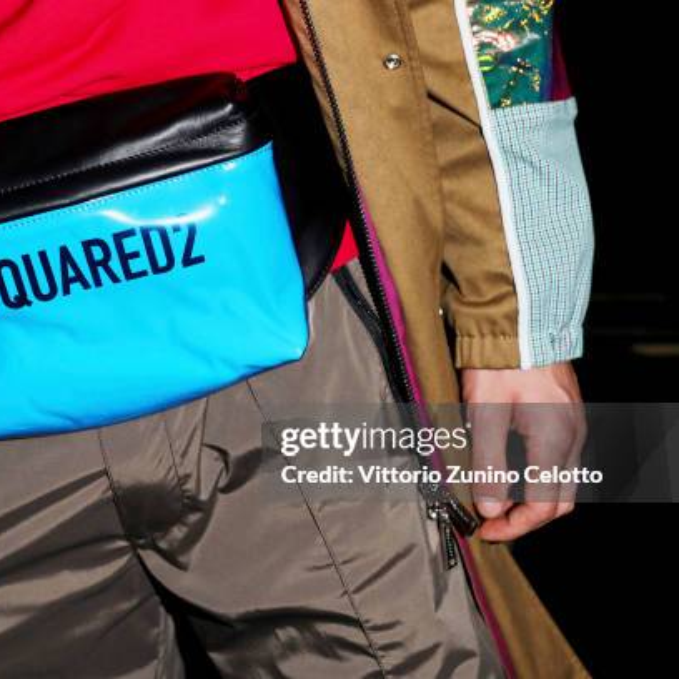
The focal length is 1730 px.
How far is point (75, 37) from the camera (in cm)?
113.4
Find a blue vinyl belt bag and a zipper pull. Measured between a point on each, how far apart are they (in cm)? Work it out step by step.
Blue vinyl belt bag: pixel (82, 262), depth ≈ 108.2 cm
Zipper pull: pixel (445, 533), depth ≈ 115.5 cm
Difference in the image plane ≈ 29.8 cm
Depth difference = 115.5 - 108.2 = 7.3 cm
Distance = √(difference in the image plane² + depth difference²) = √(29.8² + 7.3²) = 30.7 cm
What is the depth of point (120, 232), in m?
1.075
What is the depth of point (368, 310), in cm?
117.1
